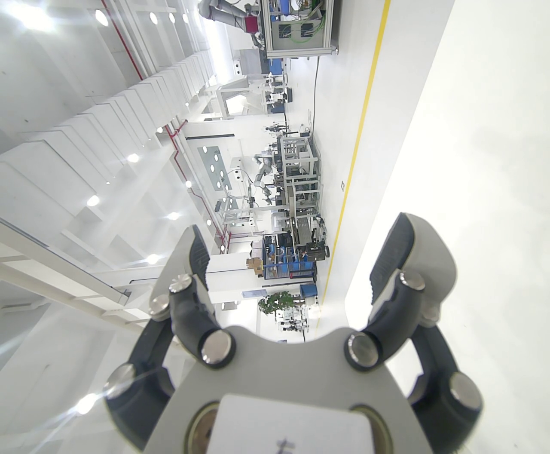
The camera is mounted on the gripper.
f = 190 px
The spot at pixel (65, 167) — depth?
292.3 cm

